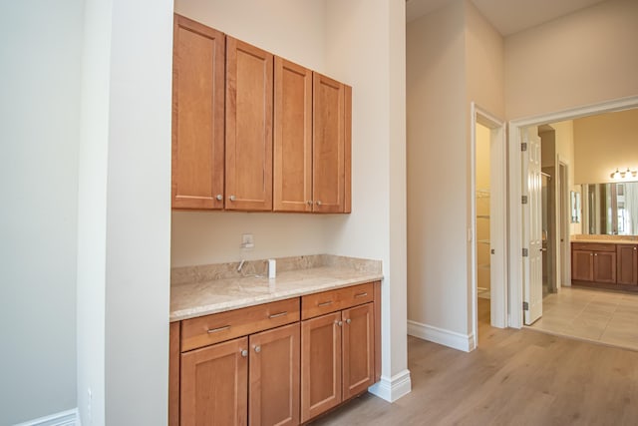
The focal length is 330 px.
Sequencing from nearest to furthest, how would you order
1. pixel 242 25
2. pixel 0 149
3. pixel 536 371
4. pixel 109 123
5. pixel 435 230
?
pixel 109 123
pixel 0 149
pixel 242 25
pixel 536 371
pixel 435 230

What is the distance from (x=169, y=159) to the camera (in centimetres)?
145

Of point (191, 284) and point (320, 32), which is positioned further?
point (320, 32)

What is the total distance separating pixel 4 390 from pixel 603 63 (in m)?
5.41

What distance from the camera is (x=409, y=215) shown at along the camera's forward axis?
3703 millimetres

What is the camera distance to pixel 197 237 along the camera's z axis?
2105 mm

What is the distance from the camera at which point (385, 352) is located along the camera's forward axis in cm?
234

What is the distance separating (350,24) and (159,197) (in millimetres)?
2110

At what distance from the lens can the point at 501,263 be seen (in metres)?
3.73

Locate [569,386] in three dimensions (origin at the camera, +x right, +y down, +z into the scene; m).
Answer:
(1.91, 1.32, 2.52)

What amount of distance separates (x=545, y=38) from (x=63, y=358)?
522cm

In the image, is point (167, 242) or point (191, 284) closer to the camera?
point (167, 242)

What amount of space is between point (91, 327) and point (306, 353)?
3.55 feet

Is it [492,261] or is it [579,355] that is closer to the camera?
[579,355]

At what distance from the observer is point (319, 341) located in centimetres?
198

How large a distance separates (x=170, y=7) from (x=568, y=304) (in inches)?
236

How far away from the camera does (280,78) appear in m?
2.13

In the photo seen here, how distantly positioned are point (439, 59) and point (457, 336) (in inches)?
111

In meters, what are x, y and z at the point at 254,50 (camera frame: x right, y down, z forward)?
(-0.39, -0.98, 2.00)

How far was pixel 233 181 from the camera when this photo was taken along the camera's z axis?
1.90 metres

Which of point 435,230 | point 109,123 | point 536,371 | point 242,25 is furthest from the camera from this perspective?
point 435,230

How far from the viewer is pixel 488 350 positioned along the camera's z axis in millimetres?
3193

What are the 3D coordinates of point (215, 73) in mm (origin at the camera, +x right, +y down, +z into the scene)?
(-568, -769, 1819)
